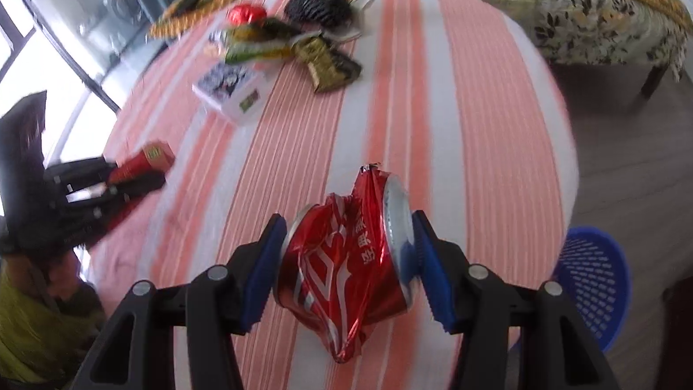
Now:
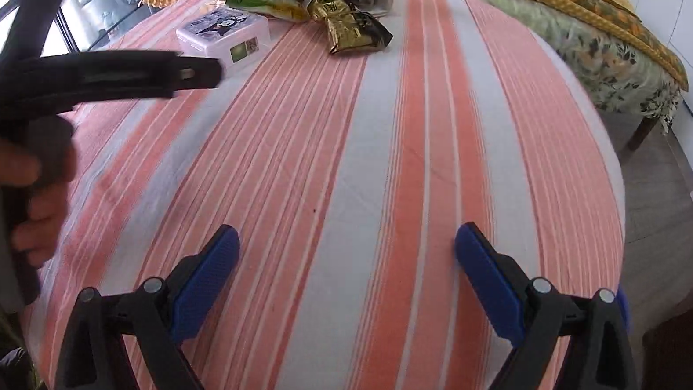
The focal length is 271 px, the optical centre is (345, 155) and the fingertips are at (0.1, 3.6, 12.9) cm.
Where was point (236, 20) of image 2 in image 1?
[237, 75]
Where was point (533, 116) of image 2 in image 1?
[484, 123]
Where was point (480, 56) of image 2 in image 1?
[442, 66]
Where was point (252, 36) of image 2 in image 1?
[253, 89]
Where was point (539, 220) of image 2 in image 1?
[472, 222]
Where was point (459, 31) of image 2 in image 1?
[427, 38]
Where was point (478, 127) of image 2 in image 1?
[429, 145]
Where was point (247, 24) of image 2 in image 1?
[247, 80]
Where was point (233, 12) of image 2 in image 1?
[233, 67]
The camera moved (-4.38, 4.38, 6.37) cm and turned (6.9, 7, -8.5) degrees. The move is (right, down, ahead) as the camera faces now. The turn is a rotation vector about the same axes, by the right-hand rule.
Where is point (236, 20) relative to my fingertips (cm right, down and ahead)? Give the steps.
Match in image 1: (237, 75)
Lens distortion: too large to triangulate
Estimated depth: about 19.8 cm
Right of the camera: about -9.4 cm
Down from the camera: about -11.6 cm
Offset = (right, down, depth) - fingertips = (-9.4, -11.6, 19.8) - (0.1, 3.6, 12.9) = (-9.5, -15.2, 6.9) cm
Between the fingers? no
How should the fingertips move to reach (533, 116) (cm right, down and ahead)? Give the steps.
Match in image 1: (484, 123)
Lens distortion: too large to triangulate
Estimated depth: about 16.3 cm
Right of the camera: about 13.8 cm
Down from the camera: about -2.8 cm
Offset = (right, down, depth) - fingertips = (13.8, -2.8, 16.3) - (0.1, 3.6, 12.9) = (13.7, -6.4, 3.4) cm
Between the fingers? no
